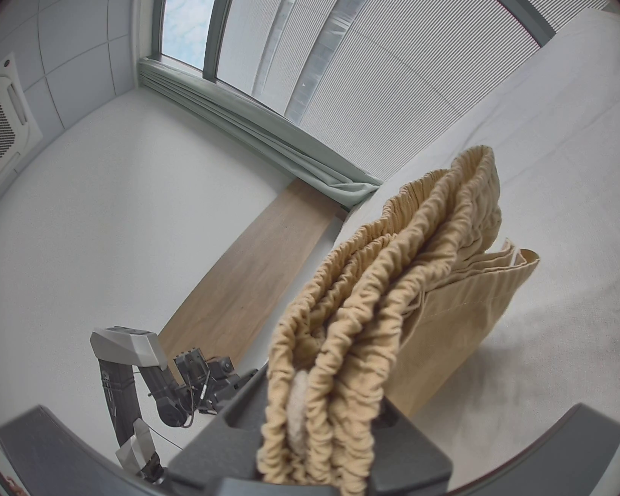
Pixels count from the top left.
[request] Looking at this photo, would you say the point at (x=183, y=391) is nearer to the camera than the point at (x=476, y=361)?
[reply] no
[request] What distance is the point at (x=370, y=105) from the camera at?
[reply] approximately 35.6in
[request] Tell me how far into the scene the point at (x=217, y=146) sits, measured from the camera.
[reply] approximately 51.2in
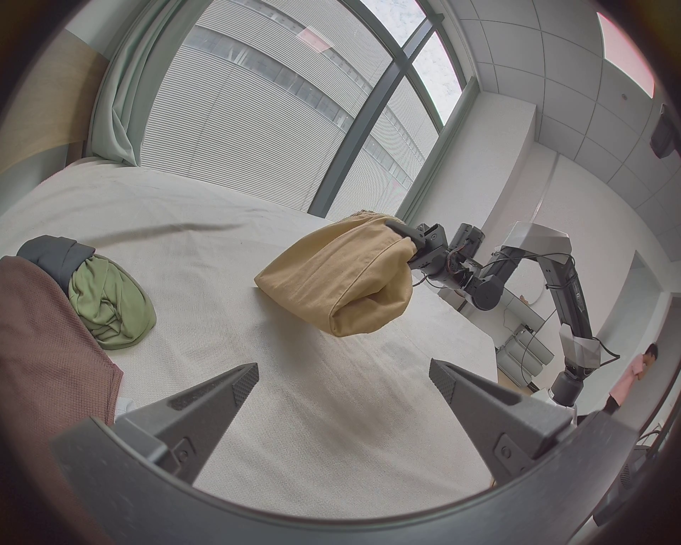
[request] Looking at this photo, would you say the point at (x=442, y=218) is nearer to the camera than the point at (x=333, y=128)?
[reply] no
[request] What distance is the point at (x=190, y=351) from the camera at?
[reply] approximately 6.7in
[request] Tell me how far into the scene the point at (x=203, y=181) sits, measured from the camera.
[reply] approximately 31.6in
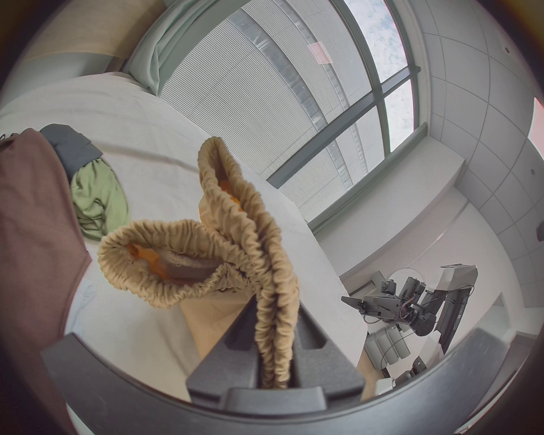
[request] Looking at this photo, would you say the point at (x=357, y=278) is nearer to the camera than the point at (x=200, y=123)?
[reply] no
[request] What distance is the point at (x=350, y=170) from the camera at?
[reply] approximately 68.9in
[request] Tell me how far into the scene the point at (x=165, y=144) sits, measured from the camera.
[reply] approximately 15.4in
